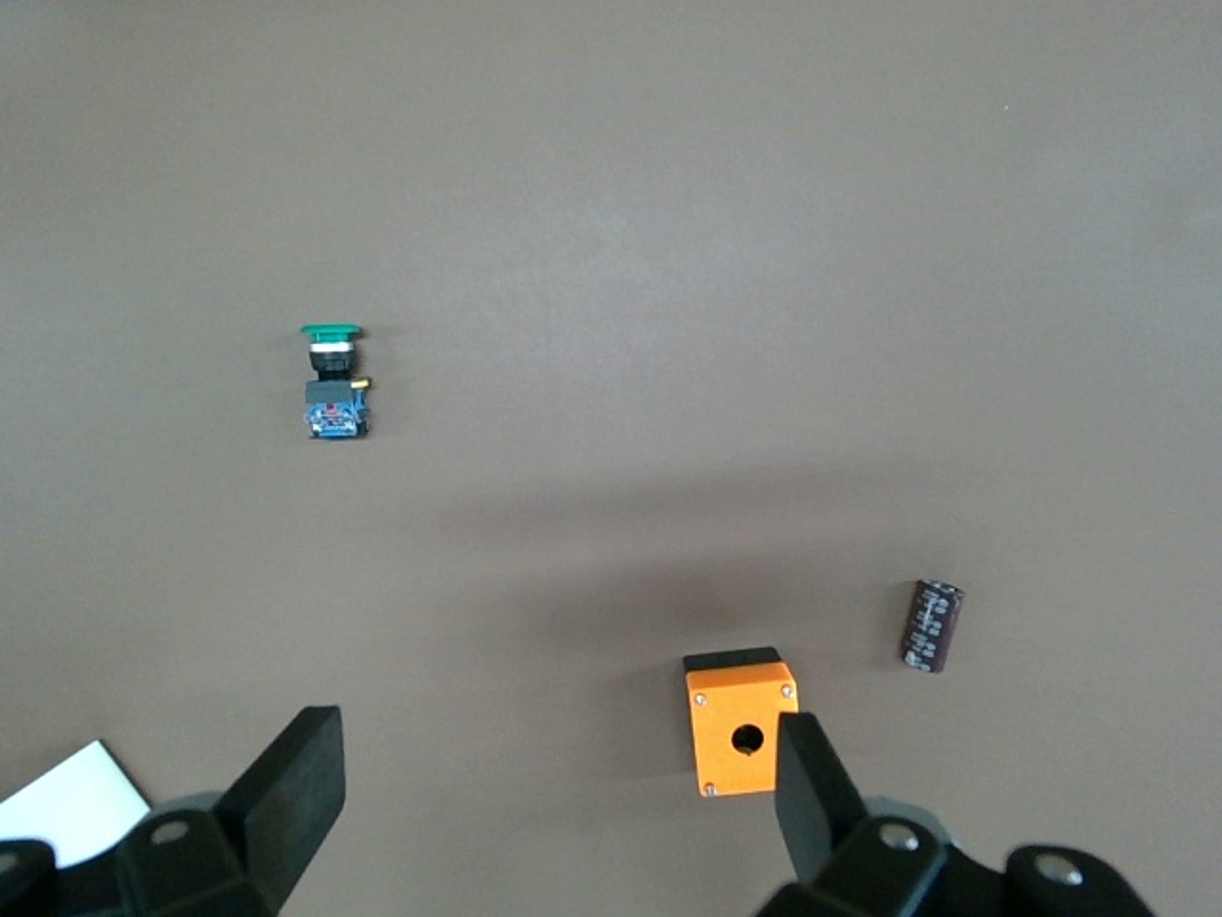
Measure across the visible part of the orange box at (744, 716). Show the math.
Actual size ≈ 9.5 cm
Edge pixels: (737, 652), (753, 791)
Size in pixels = √((753 - 737)² + (791 - 652)²) = 140 px
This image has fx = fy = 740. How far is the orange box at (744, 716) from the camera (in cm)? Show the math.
Distance from the camera = focal length · actual size / size in pixels = 740 · 9.5 / 140 = 50.2 cm
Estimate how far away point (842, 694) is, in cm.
56.2
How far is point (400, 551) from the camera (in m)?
0.550
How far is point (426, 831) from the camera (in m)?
0.579
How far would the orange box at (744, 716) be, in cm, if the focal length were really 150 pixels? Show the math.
Distance from the camera = focal length · actual size / size in pixels = 150 · 9.5 / 140 = 10.2 cm
